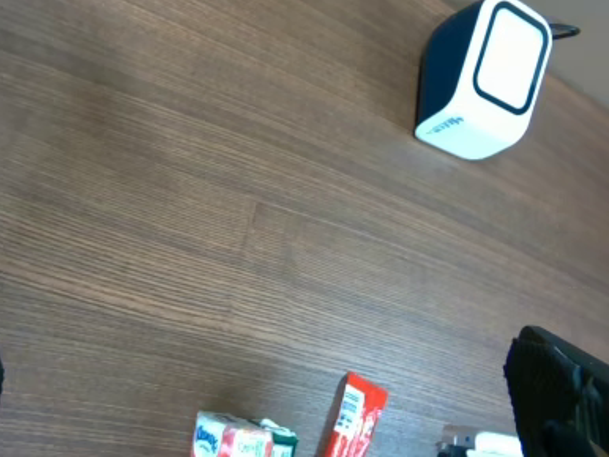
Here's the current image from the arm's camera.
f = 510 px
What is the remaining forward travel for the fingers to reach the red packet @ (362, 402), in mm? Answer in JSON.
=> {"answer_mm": 190}
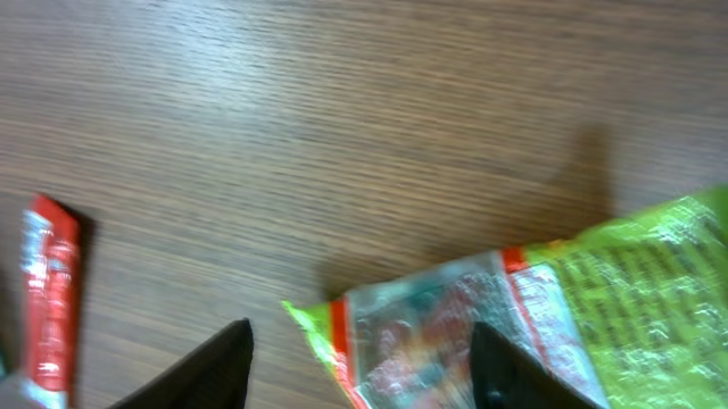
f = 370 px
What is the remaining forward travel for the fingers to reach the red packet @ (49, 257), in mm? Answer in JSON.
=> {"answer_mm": 92}
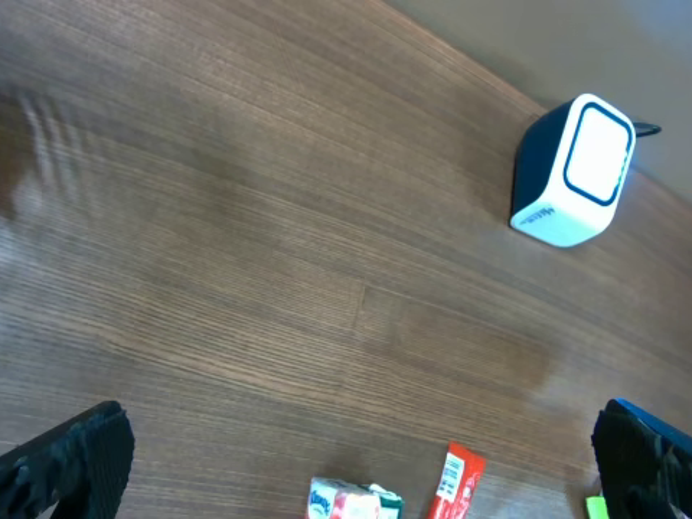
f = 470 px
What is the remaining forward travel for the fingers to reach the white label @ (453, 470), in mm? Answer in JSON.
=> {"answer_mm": 188}
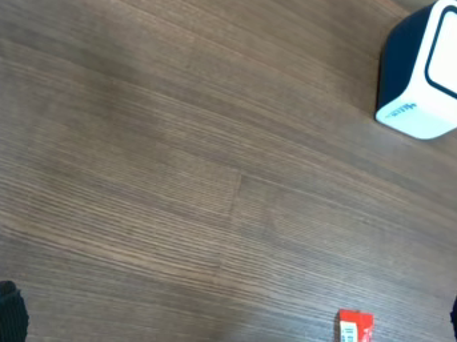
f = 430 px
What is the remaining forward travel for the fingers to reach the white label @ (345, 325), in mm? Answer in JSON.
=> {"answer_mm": 207}
